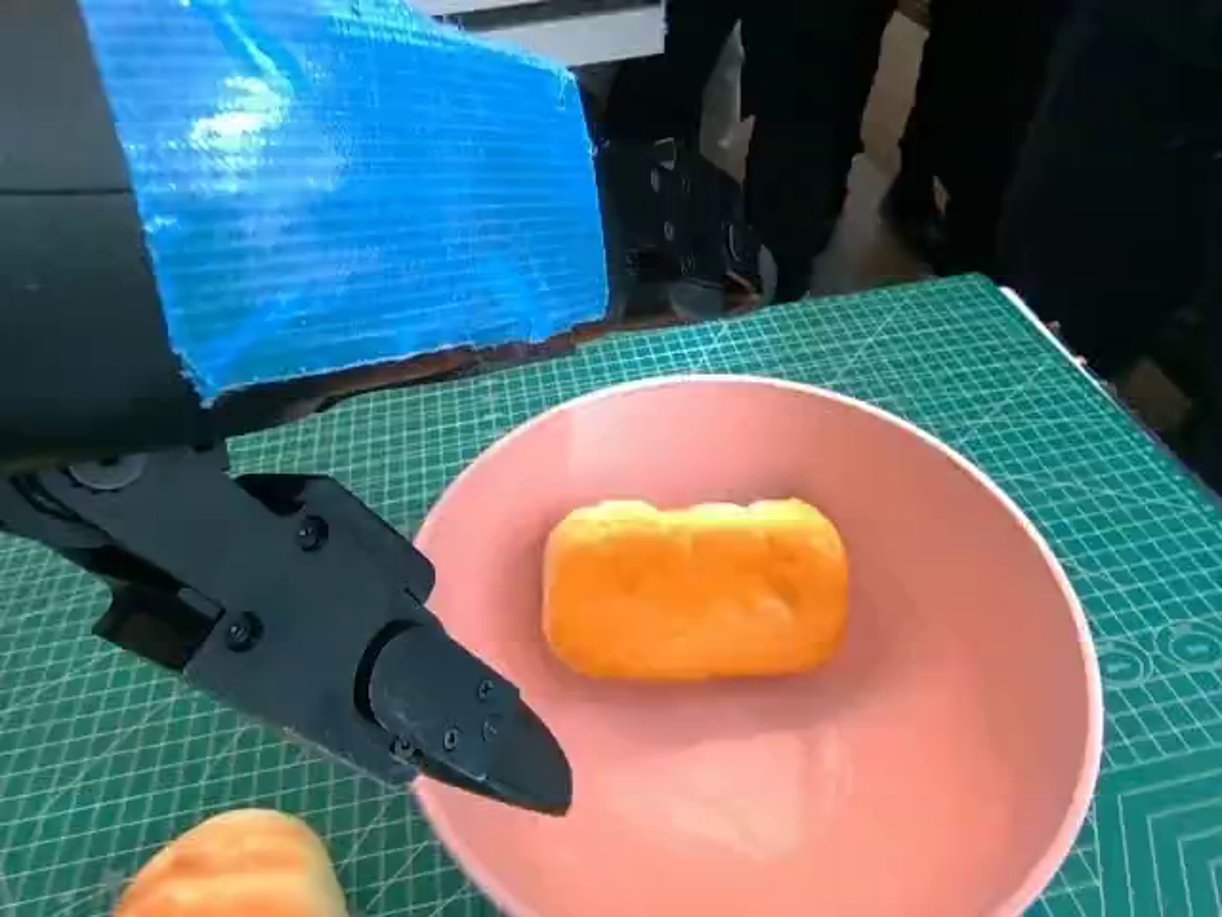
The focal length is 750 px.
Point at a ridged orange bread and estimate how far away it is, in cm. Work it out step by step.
Location: (711, 591)
Endpoints: (544, 592), (846, 589)
Span in the image = √((846 - 544)² + (592 - 589)²) = 302 px
Real span ≈ 10.1 cm
Distance from the camera = focal length × real span / span in the image = 750 × 10.1 / 302 = 25.1 cm
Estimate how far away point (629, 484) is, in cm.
28.9
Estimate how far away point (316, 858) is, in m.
0.23
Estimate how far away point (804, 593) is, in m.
0.25
